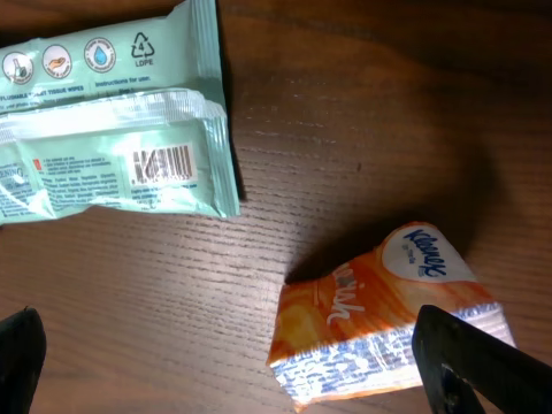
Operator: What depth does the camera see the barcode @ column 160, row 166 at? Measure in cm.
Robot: Its depth is about 15.3cm.
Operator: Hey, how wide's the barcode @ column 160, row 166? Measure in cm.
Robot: Approximately 1.5cm.
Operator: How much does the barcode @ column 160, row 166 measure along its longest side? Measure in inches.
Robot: 1.1in or so.
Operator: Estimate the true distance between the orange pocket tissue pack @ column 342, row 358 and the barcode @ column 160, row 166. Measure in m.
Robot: Close to 0.097m.
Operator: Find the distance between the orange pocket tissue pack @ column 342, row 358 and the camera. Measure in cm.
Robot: That's 11.9cm.
